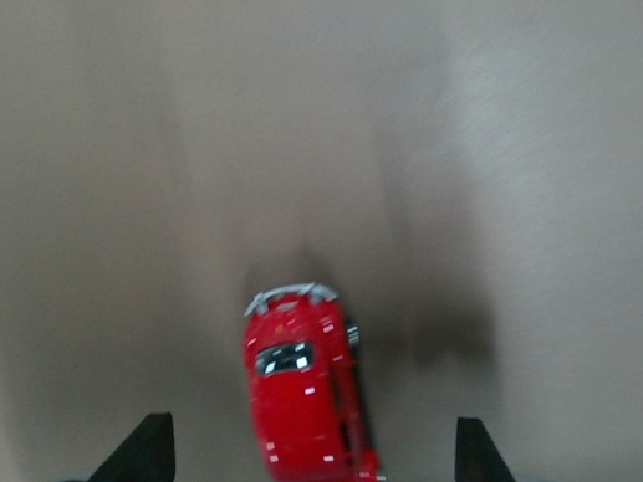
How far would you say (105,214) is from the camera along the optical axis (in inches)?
9.14

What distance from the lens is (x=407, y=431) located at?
0.22 meters

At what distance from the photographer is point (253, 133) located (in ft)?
0.70

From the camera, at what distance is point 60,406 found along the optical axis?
250 millimetres

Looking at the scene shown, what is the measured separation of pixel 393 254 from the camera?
207 mm

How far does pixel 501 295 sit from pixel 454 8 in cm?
11.9

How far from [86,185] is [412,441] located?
193mm

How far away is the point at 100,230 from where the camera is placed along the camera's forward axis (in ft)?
0.77

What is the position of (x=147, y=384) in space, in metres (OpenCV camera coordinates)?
(-0.085, 0.070, 0.238)

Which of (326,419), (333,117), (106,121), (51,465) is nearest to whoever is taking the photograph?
(326,419)

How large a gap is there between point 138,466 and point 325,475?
0.285 feet

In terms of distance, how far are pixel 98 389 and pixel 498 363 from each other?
0.19 meters

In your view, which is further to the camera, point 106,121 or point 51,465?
point 51,465

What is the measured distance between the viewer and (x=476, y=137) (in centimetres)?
19.4

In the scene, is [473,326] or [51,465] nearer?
[473,326]

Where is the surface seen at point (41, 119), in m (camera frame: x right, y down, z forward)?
(-0.130, -0.056, 0.233)

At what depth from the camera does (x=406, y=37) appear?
196 millimetres

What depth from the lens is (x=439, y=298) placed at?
20.6 cm

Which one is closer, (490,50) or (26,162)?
(490,50)

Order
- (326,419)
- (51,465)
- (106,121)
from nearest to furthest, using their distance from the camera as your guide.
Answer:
(326,419) → (106,121) → (51,465)

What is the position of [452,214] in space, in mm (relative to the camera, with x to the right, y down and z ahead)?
(55, -11, 200)

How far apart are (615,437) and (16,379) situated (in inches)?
11.36

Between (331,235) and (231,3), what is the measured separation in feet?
0.35
